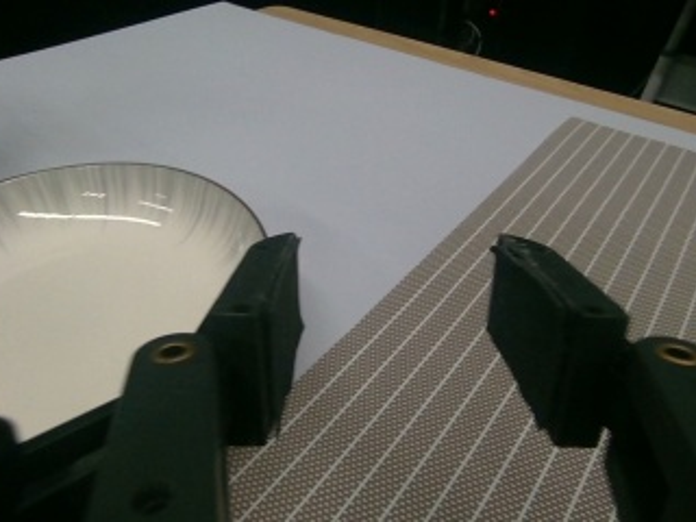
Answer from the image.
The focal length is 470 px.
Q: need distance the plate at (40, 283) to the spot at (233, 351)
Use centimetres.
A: 21.1cm or so.
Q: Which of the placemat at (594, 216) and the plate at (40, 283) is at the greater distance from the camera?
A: The farther one is the placemat.
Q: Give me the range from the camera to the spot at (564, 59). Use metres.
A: 1.596m or so.
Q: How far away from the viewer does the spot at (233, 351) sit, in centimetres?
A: Somewhere near 7.4cm.
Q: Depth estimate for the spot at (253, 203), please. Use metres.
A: 0.303m, roughly.
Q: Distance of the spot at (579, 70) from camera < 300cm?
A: Yes.
